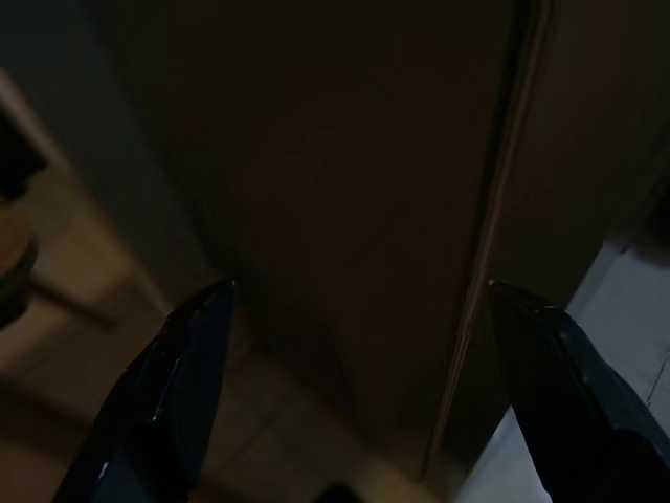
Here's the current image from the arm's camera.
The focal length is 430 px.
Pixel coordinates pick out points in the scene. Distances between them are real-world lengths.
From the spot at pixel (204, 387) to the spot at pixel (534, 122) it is 0.195 m.
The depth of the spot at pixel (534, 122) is 0.207 m.
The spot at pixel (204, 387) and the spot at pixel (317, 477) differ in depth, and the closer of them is the spot at pixel (204, 387).
